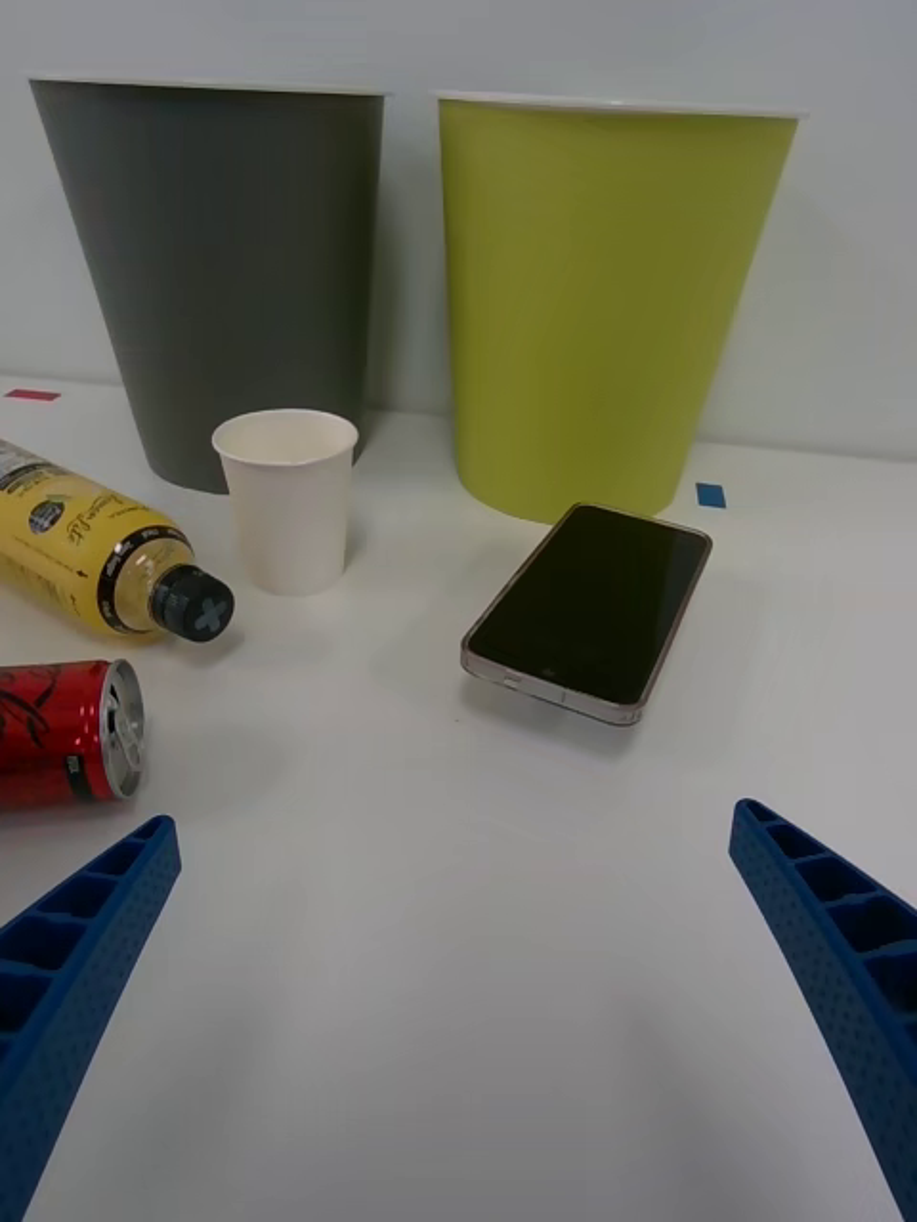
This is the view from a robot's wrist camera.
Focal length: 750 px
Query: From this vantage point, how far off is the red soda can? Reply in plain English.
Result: The red soda can is at a depth of 253 mm.
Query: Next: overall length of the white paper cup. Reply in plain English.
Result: The maximum extent of the white paper cup is roughly 100 mm.
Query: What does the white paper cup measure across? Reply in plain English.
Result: The real-world width of the white paper cup is close to 61 mm.
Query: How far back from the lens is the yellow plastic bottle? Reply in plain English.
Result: From the viewpoint of this photo, the yellow plastic bottle is 333 mm away.
